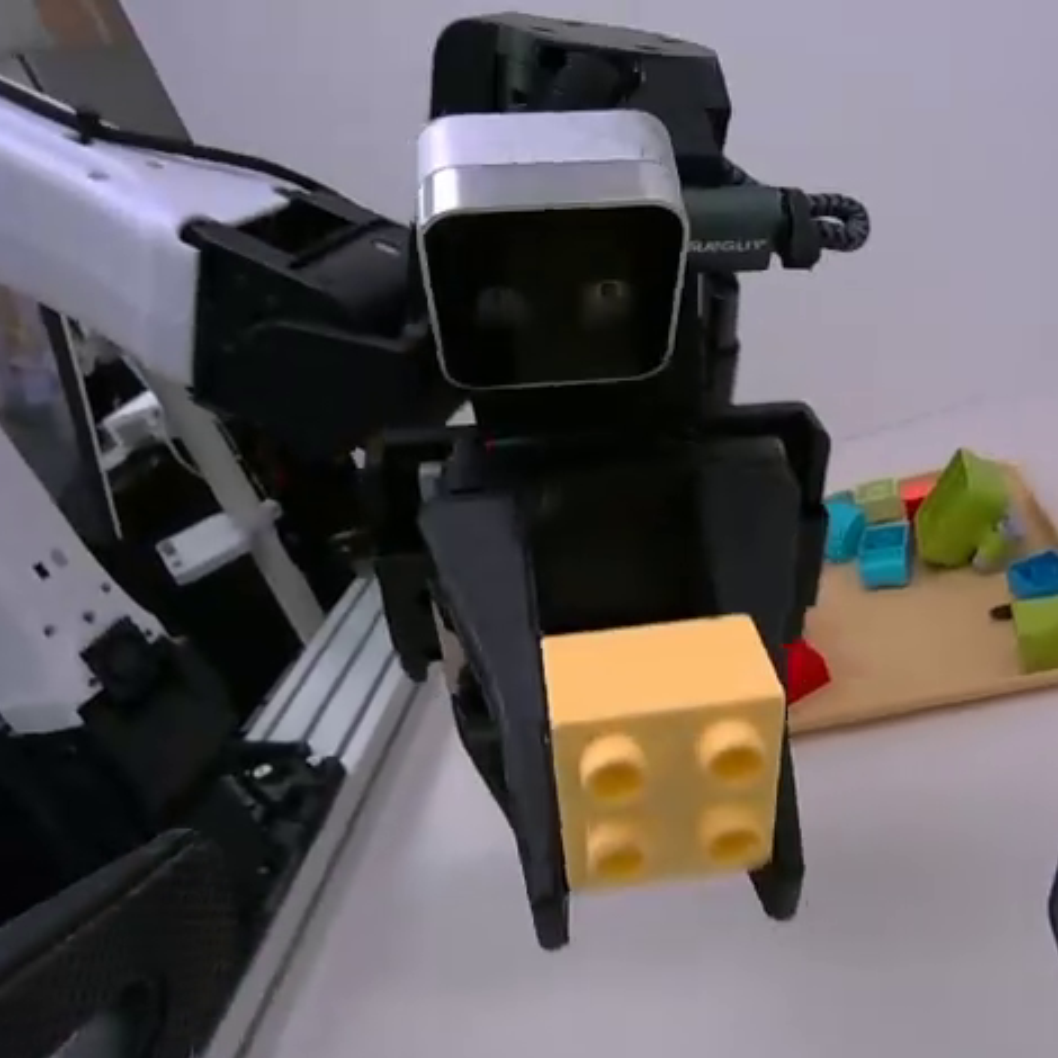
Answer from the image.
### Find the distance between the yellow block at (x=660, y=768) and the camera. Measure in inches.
5

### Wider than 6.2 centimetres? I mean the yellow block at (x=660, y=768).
No

